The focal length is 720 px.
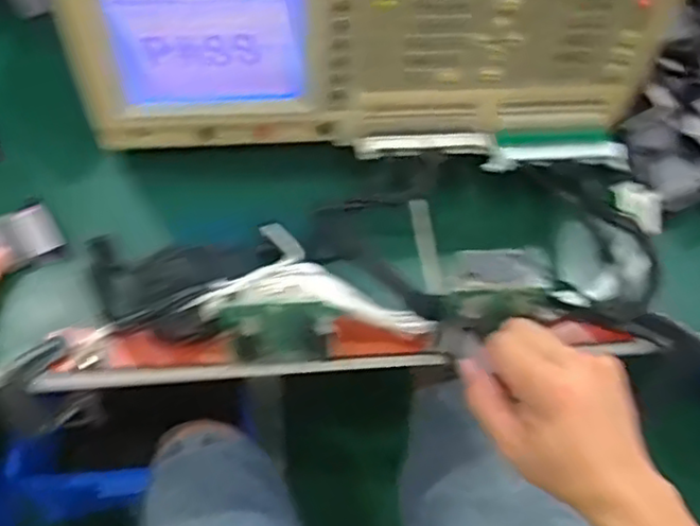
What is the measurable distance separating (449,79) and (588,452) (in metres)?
0.32

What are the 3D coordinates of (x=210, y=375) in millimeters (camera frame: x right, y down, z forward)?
(-98, 80, 501)

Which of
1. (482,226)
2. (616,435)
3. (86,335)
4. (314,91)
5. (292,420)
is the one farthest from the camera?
(292,420)

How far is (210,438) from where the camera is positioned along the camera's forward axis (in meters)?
0.67

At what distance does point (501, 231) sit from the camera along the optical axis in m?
0.63

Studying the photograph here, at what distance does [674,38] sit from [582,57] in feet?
0.35

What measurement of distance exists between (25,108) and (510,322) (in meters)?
0.44

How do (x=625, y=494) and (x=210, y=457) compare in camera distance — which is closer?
(x=625, y=494)

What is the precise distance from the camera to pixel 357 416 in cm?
130.1

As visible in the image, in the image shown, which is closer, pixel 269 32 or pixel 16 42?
pixel 269 32

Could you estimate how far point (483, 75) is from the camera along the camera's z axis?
0.56 meters

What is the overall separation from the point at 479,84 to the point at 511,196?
9.5 cm

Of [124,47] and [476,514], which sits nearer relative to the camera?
[124,47]

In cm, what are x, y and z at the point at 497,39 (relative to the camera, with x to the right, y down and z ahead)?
(10.8, -16.2, 53.7)

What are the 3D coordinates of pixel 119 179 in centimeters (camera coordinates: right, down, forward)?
(-18.7, -6.7, 59.3)

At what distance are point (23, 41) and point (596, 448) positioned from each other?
58.2 cm

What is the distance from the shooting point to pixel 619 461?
1.313 ft

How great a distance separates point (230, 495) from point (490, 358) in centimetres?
30.1

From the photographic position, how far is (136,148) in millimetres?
589

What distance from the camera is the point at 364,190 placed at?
0.58 metres

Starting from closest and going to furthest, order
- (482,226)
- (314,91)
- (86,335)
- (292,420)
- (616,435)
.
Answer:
(616,435) < (86,335) < (314,91) < (482,226) < (292,420)

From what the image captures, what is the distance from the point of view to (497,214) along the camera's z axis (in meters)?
0.62

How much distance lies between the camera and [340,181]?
58.9 cm
